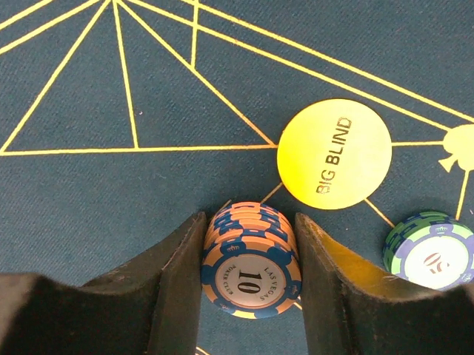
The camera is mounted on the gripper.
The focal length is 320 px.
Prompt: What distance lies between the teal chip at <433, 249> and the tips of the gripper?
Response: About 81 millimetres.

